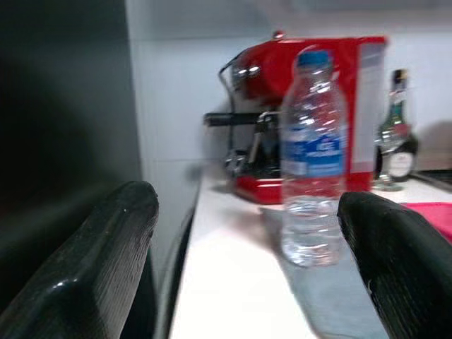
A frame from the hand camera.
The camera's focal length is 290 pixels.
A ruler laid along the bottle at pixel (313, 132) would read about 20.7 cm.
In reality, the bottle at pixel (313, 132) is 5.9 cm wide.
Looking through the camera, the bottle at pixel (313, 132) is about 25.7 cm away.
